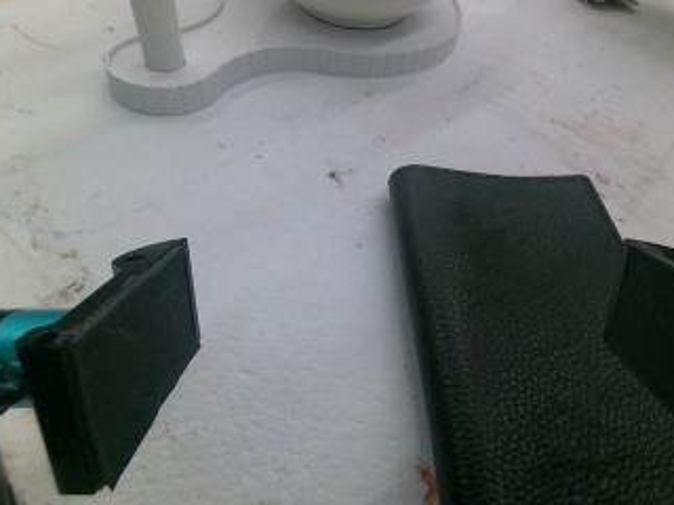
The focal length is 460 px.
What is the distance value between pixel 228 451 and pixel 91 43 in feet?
0.854

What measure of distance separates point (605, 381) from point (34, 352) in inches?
6.03

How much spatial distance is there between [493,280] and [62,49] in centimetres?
27.4

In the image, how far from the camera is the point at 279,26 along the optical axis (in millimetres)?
287

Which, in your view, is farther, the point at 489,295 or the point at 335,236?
the point at 335,236

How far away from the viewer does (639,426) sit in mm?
133

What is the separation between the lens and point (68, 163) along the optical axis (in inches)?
8.26

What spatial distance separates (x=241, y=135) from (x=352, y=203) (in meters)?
0.072

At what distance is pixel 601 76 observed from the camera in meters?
0.320

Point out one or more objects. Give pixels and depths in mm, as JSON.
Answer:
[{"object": "black leather-grained wallet", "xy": [523, 316], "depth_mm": 157}]

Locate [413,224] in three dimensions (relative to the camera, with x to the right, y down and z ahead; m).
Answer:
(0.031, -0.011, 0.181)

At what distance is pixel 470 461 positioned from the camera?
124 millimetres

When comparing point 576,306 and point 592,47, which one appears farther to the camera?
point 592,47

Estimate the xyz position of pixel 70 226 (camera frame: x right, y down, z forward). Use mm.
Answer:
(-106, -10, 185)

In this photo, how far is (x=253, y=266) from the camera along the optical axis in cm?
18.1

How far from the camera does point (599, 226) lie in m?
0.191

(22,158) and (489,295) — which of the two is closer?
(489,295)

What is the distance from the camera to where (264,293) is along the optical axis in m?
0.173
